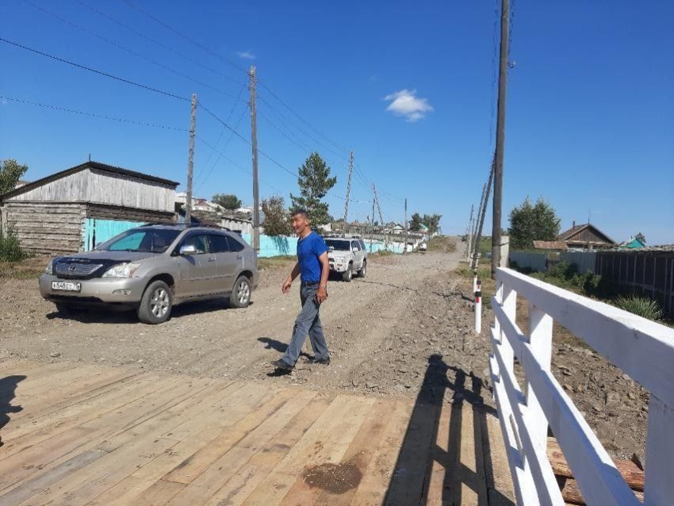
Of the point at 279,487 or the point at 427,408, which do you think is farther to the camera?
the point at 427,408

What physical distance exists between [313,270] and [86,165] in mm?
21381

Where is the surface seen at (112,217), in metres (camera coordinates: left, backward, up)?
(10.88, -24.72, 1.71)

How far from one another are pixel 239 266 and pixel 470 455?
758cm

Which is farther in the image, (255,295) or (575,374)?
(255,295)

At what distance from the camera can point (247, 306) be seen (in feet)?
35.8

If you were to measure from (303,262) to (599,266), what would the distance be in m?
21.5

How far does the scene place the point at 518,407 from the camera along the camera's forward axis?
2.56m

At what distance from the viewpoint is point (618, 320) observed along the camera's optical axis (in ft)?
4.20

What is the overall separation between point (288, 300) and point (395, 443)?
868 centimetres

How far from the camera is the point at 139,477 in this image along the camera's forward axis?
3.17 metres

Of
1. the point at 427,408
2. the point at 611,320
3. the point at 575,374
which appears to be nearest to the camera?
the point at 611,320

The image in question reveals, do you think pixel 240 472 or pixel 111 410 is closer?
pixel 240 472

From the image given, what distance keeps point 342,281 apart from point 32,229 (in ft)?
49.6

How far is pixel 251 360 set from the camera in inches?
247

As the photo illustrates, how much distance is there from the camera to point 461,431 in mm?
4109

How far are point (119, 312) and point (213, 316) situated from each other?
1.67 meters

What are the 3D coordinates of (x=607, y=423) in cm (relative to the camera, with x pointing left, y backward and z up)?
(-256, -483, -161)

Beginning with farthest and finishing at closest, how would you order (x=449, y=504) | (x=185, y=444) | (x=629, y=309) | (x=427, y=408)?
(x=629, y=309)
(x=427, y=408)
(x=185, y=444)
(x=449, y=504)

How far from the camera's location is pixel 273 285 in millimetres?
16156

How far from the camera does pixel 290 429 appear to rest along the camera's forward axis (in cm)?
404

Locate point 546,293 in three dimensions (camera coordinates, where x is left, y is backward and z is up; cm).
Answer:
(-90, -220, -18)

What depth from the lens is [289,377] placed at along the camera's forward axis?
18.2 ft
